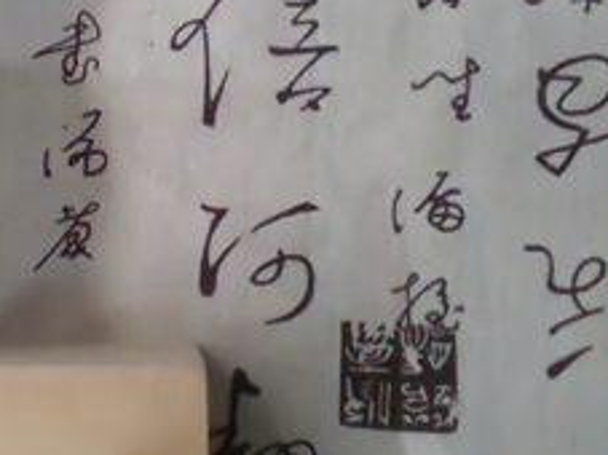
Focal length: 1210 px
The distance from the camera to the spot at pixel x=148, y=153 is 323 millimetres.
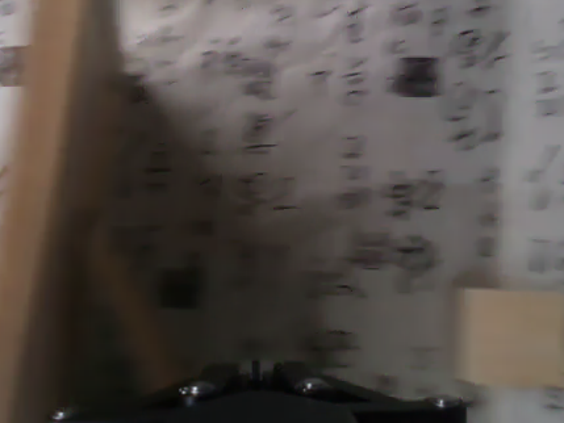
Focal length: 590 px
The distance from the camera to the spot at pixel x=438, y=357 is 392 millimetres.
